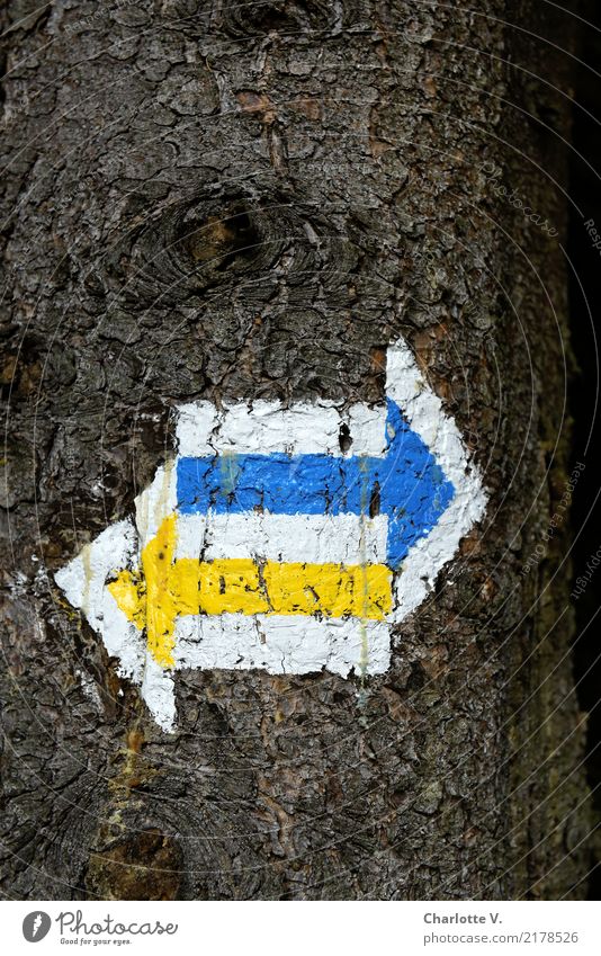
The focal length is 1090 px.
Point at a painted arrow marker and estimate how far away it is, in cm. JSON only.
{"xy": [283, 539], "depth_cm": 55.7}
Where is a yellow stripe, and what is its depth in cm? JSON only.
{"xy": [241, 589], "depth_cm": 56.0}
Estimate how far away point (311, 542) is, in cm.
55.8
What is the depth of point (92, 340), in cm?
56.1
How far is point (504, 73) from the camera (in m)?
0.597
